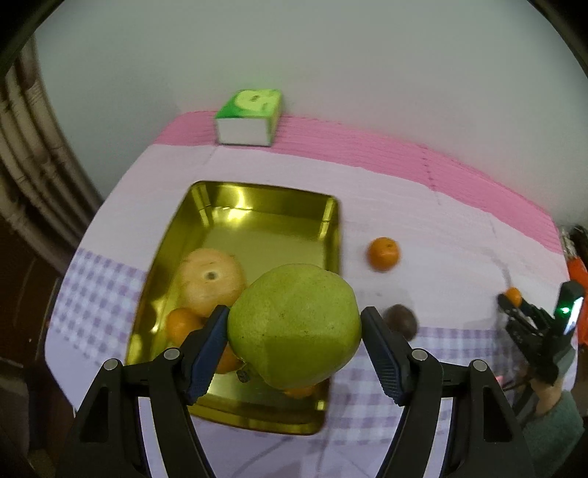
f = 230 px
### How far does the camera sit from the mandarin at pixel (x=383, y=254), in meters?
Estimated at 0.238 m.

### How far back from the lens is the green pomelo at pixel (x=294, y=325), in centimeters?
Around 8.6 cm.

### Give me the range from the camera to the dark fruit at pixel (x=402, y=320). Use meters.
Depth: 0.196 m.

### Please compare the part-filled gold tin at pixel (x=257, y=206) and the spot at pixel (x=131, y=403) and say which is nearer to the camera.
That's the spot at pixel (x=131, y=403).

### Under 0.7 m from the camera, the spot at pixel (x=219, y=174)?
yes

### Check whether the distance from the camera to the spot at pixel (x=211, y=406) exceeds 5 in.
yes

